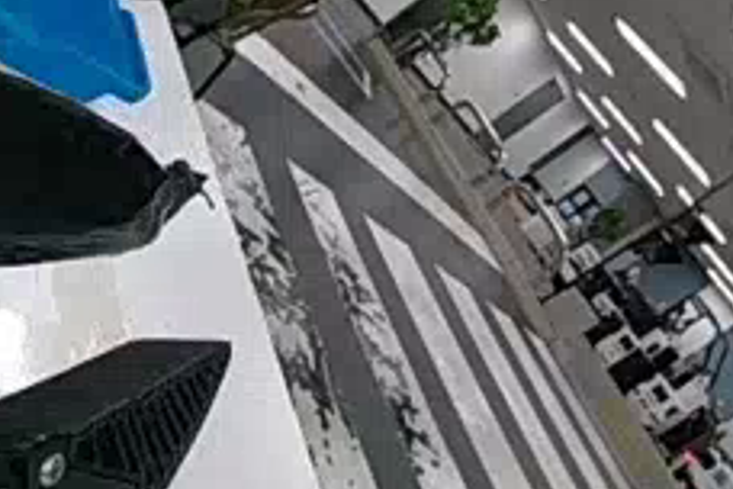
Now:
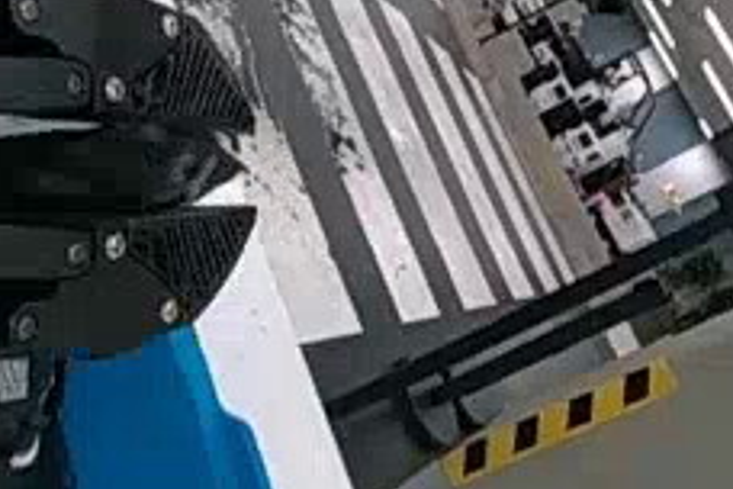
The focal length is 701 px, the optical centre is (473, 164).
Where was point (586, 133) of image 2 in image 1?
[660, 385]
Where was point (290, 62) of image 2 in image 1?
[361, 357]
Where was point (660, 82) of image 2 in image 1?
[728, 320]
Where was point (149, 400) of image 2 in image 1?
out of view
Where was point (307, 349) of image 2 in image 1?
out of view
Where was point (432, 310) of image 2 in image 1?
out of view
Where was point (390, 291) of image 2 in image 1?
out of view
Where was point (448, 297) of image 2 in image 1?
out of view
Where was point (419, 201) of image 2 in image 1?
out of view
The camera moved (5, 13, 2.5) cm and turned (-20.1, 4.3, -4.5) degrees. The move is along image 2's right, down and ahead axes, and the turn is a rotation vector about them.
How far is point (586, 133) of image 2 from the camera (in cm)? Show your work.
Same point in image 1: (660, 385)
Lens distortion: small
With the camera's turn undone = (660, 385) rotated by (20.1, -4.3, 4.5) degrees = (589, 142)
Shift in y = 142 - 133 = 9 px, too small to triangulate
Depth: about 828.1 cm
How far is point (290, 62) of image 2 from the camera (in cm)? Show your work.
Same point in image 1: (361, 357)
Lens distortion: small
With the camera's turn undone = (361, 357) rotated by (20.1, -4.3, 4.5) degrees = (305, 96)
Shift in y = 96 - 62 = 34 px
Pixels from centre = 96 - 164 = -68 px
Depth = (focal length * move down - pixels from centre * move ahead) / shift = (701 * 13 - (-68) * 2.5) / 34 = (9113 - (-170)) / 34 = 9283 / 34 = 273.0 cm
